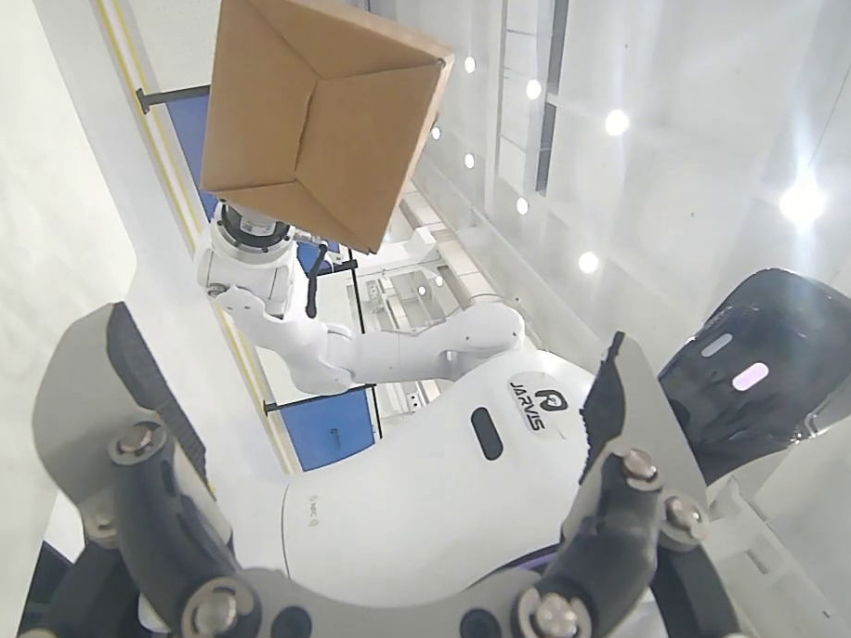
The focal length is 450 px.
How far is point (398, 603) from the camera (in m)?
0.47
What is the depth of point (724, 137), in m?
4.10
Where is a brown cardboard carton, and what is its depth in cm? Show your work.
Pixel: (326, 96)
Edge pixels: (212, 78), (420, 151)
Size in the image = sqrt((420 - 212)**2 + (151 - 78)**2) = 220 px
True size ~ 8.4 cm
Depth = focal length * true size / size in the image = 450 * 8.4 / 220 = 17.2 cm
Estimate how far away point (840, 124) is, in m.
3.33
